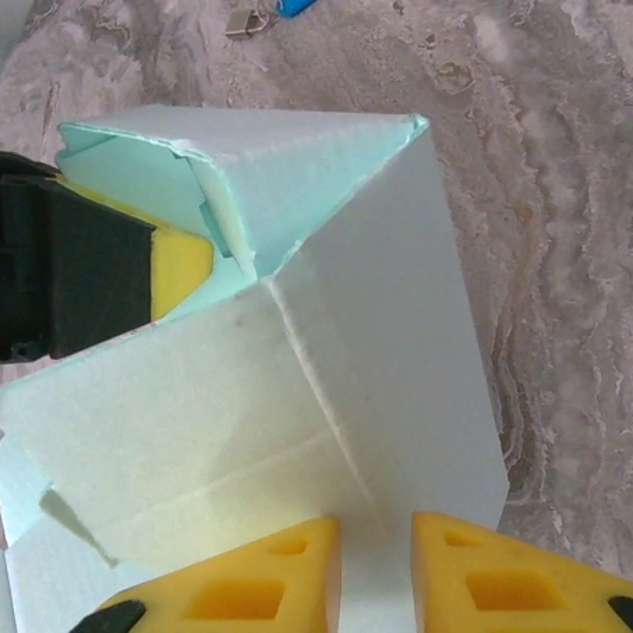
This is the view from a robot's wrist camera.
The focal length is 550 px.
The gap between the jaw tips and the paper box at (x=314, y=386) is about 1.3 inches.
